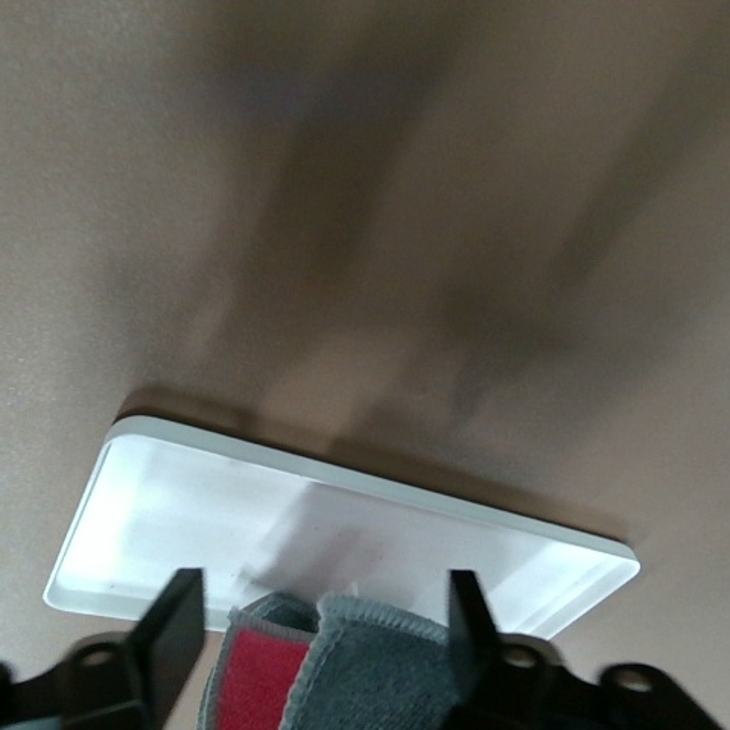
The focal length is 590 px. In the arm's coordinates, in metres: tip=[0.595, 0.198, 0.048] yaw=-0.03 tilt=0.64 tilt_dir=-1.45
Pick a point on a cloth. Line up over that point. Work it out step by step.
Cloth: at (329, 669)
Going straight down, the gripper lands at: (326, 594)
Offset right in the image ≈ 0.000 m
Offset up in the image ≈ 0.005 m (measured in the arm's xy plane; from this camera angle, the point appears below the landing spot)
Image right, in the arm's axes = (cos(yaw), sin(yaw)) = (cos(-0.03), sin(-0.03)) = (1.000, -0.030)
Image up, in the arm's axes = (-sin(yaw), cos(yaw)) = (0.030, 1.000)
Move = offset right * image right + offset up * image up = 0.000 * (1.000, -0.030) + 0.005 * (0.030, 1.000) = (0.000, 0.005) m
Goal = tip + move = (0.595, 0.198) + (0.000, 0.005) = (0.595, 0.203) m
Distance to move = sqrt(0.000^2 + 0.005^2) = 0.005 m
Lined up to begin with (within 0.02 m)? 0.005 < 0.02, so yes
